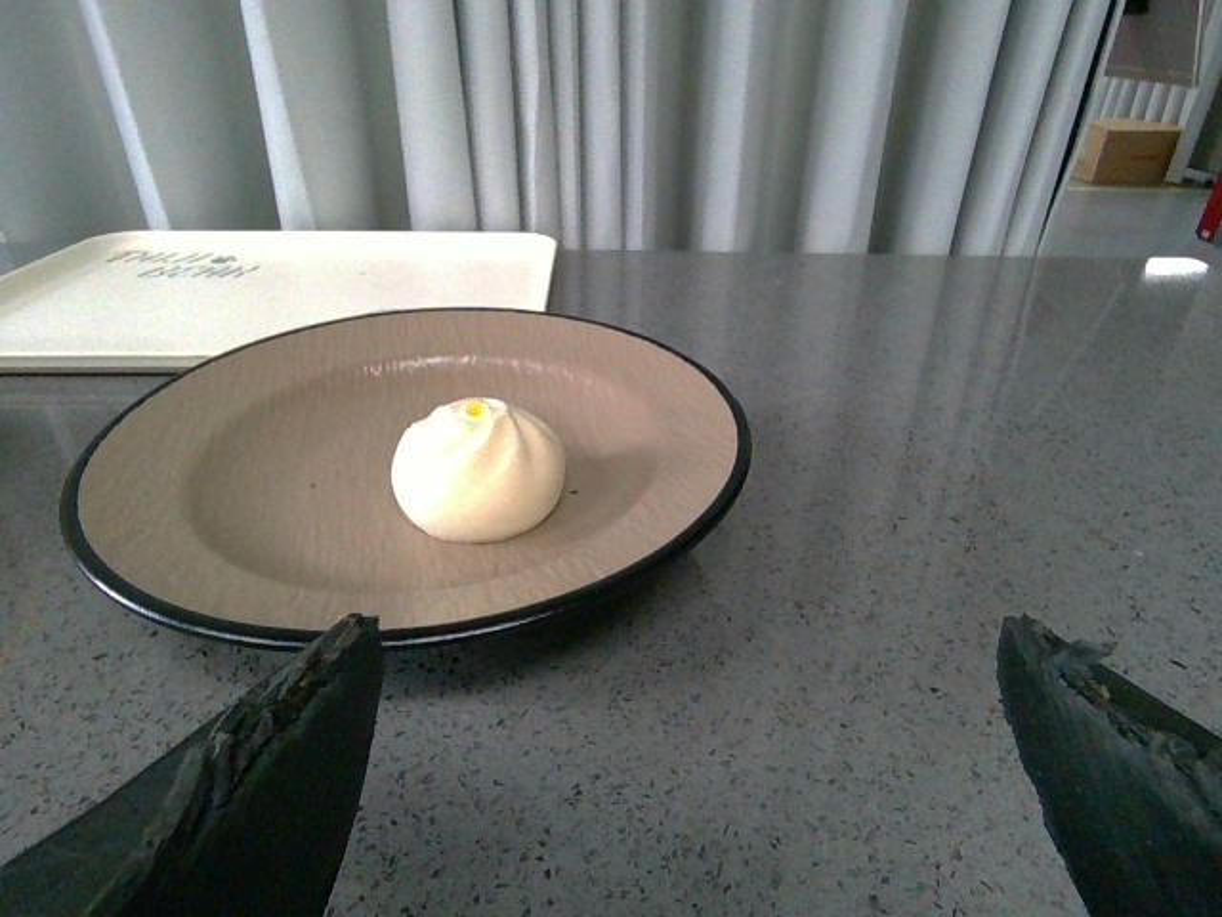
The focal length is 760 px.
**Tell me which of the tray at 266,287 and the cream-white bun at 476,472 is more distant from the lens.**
the tray

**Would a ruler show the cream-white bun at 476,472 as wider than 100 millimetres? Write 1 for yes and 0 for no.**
0

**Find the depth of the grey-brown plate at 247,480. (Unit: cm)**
roughly 27.1 centimetres

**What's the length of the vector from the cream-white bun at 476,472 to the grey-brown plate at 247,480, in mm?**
roughly 94 millimetres

